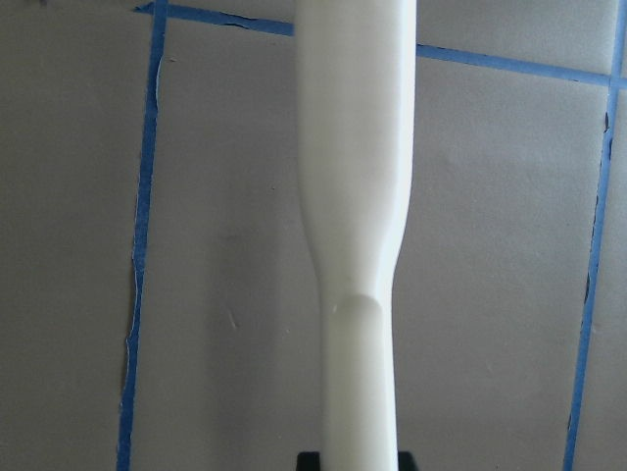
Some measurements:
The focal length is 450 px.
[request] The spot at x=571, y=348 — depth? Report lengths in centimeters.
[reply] ~42.7 centimeters
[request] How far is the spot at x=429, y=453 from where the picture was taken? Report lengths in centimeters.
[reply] ~40.9 centimeters
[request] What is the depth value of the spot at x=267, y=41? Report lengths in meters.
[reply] ~0.363 meters
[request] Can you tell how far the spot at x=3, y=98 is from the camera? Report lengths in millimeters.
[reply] ~334 millimeters
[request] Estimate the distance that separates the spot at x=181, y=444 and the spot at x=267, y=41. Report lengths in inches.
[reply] ~13.2 inches
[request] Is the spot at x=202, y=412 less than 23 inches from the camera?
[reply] Yes
